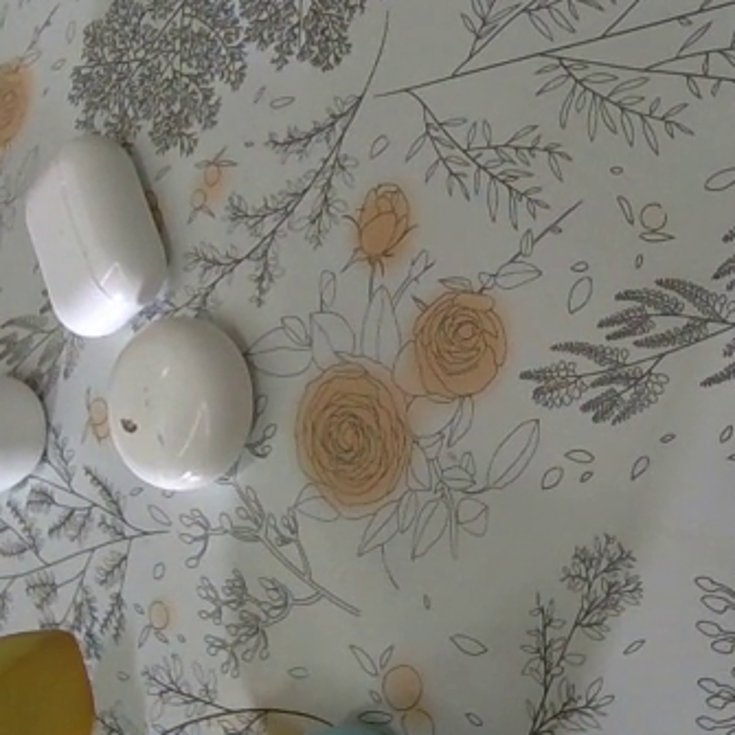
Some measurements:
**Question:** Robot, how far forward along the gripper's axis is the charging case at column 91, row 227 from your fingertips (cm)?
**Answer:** 17.5

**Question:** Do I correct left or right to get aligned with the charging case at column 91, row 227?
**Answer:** left

